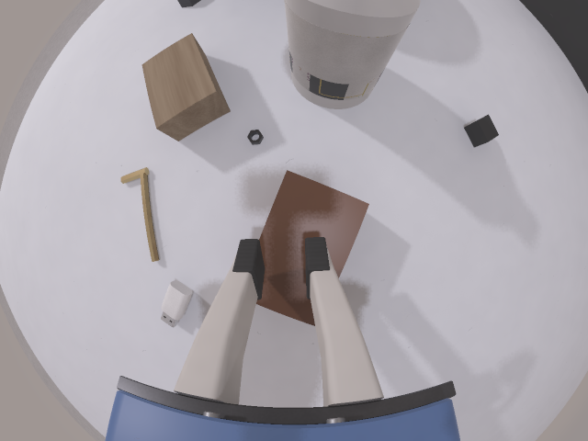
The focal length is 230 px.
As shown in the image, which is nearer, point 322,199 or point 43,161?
point 322,199

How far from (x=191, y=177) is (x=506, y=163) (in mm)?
281

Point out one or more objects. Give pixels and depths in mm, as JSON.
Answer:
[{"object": "plug", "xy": [175, 302], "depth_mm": 147}, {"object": "bottle", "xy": [343, 46], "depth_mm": 83}, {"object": "block", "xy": [288, 234], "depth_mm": 126}, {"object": "nut", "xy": [254, 133], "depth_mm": 152}, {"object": "hex key", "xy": [146, 208], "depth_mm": 153}]

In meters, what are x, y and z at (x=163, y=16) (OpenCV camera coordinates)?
(-0.147, -0.231, 0.155)

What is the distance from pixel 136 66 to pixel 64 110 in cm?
13.4

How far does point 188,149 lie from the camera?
157 millimetres

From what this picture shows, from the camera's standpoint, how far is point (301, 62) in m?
0.110

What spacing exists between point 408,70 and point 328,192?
139mm

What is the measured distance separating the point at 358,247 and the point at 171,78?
0.590 feet

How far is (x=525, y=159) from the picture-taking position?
14.6 centimetres

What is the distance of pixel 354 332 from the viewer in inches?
2.66

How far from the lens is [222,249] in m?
0.158

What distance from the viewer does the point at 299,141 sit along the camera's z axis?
15.4 centimetres

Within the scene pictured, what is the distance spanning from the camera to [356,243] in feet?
0.507

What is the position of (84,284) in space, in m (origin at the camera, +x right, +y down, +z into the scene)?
(-0.224, 0.068, 0.165)

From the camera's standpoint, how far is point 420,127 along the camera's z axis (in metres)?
0.150

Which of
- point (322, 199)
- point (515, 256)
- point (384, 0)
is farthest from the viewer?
point (515, 256)
